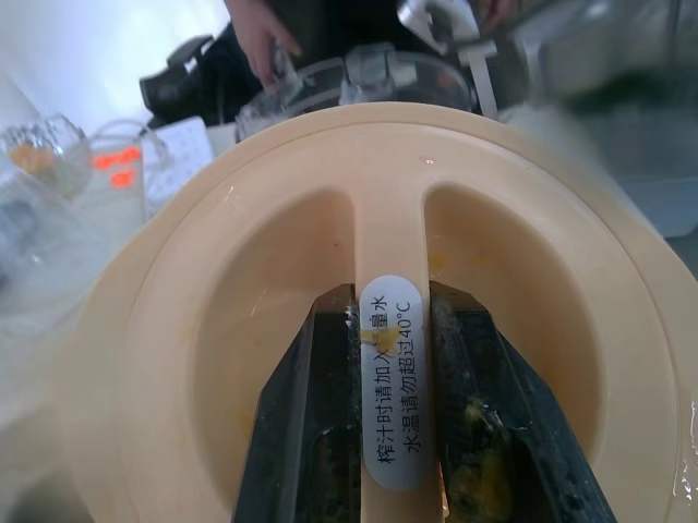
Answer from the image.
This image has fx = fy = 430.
If you measured from the camera, would point (209,179) or point (337,320) be closer? Tell me briefly. Answer: Looking at point (209,179) and point (337,320), what sits nearer the lens is point (337,320).
Q: distance between point (97,450) and point (554,221)? No need to be exact. Tell me briefly. Answer: As the crow flies, point (97,450) to point (554,221) is 114 mm.
What distance is there between point (209,179) and point (214,272)? No need to be exact. Tell me briefly. Answer: Straight-line distance, point (209,179) to point (214,272): 28 mm.
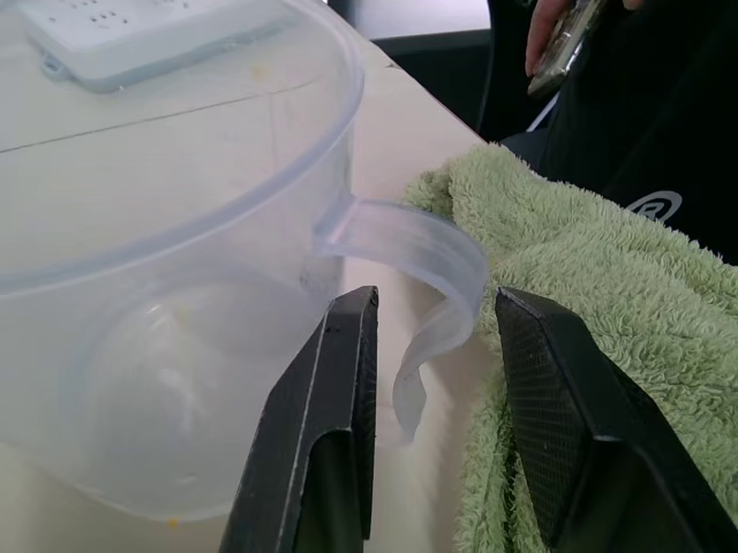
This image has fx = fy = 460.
If you measured from the camera, would point (346,385) or point (524,300) be closer? Tell me briefly. Answer: Looking at point (346,385) and point (524,300), what sits nearer the lens is point (346,385).
Q: distance between point (309,375) and point (524,300)? No need to be exact. Tell me briefly. Answer: As the crow flies, point (309,375) to point (524,300) is 53 mm.
What distance is there between point (511,212) and point (346,385)? No need to be exact. Tell me briefly. Answer: Straight-line distance, point (511,212) to point (346,385): 117 mm.
